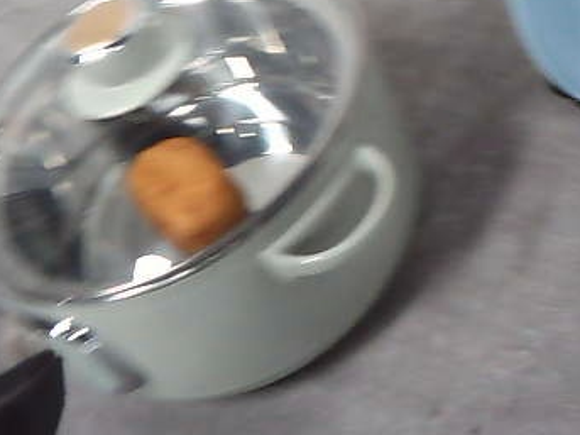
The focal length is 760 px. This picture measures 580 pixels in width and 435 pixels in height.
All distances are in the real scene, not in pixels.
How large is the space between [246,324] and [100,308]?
68mm

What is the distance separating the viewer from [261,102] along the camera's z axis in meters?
0.498

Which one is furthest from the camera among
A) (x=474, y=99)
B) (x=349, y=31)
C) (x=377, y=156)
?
(x=474, y=99)

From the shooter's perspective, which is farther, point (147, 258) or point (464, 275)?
point (147, 258)

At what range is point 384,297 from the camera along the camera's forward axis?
457mm

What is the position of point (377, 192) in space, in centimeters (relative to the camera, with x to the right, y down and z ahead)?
(4.3, -1.2, 36.9)

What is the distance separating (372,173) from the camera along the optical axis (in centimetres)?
36.6

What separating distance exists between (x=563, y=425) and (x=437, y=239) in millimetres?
135

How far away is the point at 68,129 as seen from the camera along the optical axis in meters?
0.479

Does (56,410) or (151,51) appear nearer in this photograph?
(56,410)

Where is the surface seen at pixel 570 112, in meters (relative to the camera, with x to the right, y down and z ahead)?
(0.180, -0.067, 0.482)

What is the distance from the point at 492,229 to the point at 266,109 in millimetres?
164

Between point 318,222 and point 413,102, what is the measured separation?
0.212 m

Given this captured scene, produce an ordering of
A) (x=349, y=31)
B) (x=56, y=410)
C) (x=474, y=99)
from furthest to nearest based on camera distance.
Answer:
(x=474, y=99) > (x=349, y=31) > (x=56, y=410)

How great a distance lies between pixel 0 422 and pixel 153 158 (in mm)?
361

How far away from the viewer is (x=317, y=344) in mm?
409

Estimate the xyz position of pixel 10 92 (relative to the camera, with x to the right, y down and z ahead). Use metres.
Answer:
(-0.166, -0.075, 0.464)

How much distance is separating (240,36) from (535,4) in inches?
7.01

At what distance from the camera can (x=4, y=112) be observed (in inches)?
18.07

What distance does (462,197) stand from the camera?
476 millimetres

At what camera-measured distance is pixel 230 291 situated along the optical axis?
357mm

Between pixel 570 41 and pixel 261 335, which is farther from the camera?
pixel 570 41

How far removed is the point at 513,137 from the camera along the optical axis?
1.598 feet
